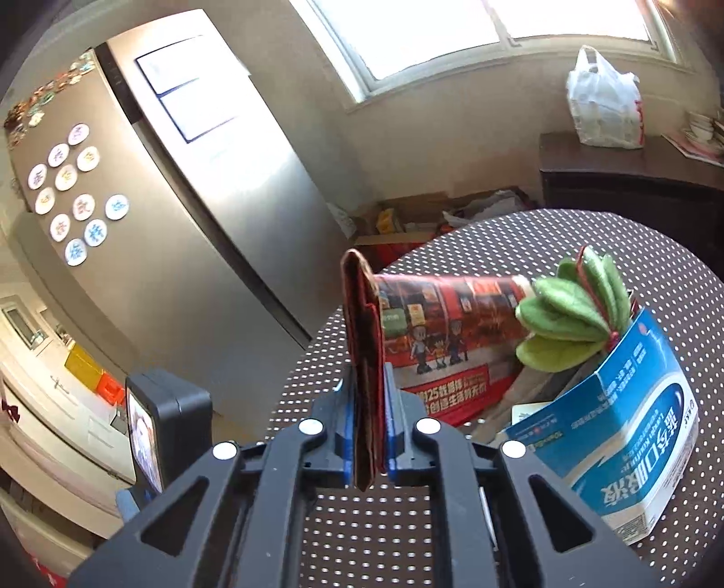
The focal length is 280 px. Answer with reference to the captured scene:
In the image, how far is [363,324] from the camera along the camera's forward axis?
0.321ft

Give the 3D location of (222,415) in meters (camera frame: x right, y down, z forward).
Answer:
(-0.537, 0.431, 0.901)

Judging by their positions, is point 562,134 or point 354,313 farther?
point 562,134

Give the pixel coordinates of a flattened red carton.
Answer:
(435,335)

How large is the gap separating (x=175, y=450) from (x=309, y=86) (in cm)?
158.2

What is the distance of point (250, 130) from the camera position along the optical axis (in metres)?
0.852

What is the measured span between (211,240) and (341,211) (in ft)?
2.747

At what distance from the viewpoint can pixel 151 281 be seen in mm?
680

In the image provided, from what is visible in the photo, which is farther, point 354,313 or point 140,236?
point 140,236

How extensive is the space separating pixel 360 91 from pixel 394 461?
59.16 inches

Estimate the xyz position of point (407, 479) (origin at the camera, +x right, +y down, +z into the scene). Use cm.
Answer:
(1.2, 5.1, 6.7)

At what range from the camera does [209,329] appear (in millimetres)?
848

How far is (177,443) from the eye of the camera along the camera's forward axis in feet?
0.282

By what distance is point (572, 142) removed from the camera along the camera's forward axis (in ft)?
2.009

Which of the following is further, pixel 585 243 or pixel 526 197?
pixel 526 197

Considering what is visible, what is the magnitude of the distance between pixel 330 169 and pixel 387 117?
0.514m

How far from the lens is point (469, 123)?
0.936 meters

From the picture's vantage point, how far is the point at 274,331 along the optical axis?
104.5 cm
